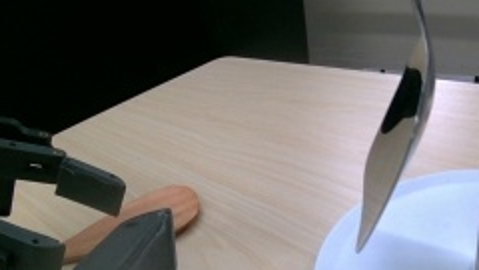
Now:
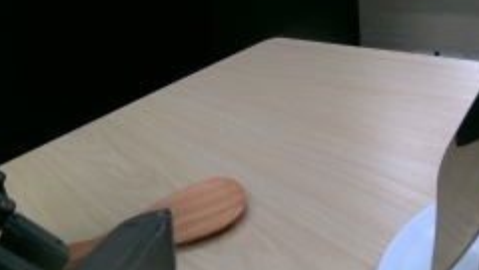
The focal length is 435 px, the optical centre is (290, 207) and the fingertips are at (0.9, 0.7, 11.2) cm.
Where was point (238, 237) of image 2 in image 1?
[193, 236]
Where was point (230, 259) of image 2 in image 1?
[187, 256]
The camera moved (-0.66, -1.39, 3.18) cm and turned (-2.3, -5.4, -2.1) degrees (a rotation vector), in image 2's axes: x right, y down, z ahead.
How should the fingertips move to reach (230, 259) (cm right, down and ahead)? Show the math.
In image 1: (187, 256)
Lens distortion: small
Without the rotation = (187, 256) rotated by (2.3, 5.4, 2.1) degrees = (228, 235)
Parallax in y = 235 − 259 = -24 px
Pixels from centre = 235 − 207 = 28 px
Depth = (focal length × move down − pixels from centre × move ahead) / parallax = (435 × (-1.39) − 28 × 3.18) / (-24) = (-604.65 − 89.04) / (-24) = -693.69 / (-24) = 28.9 cm
Right of the camera = (x − centre x) × depth / focal length = (230 − 290) × 28.9 / 435 = -4.0 cm
Down from the camera = (y − centre y) × depth / focal length = (259 − 207) × 28.9 / 435 = 3.5 cm
Offset = (right, down, depth) − fingertips = (-4.0, 3.5, 28.9) − (0.9, 0.7, 11.2) = (-4.9, 2.8, 17.7) cm
Would closing now pinch that exact spot? no
